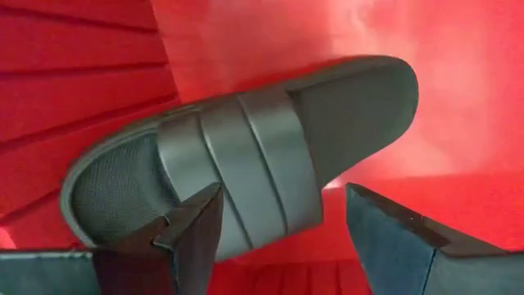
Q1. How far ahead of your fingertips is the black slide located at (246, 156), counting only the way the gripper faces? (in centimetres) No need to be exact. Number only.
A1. 3

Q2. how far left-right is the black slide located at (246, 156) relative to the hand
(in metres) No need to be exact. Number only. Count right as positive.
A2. -0.02

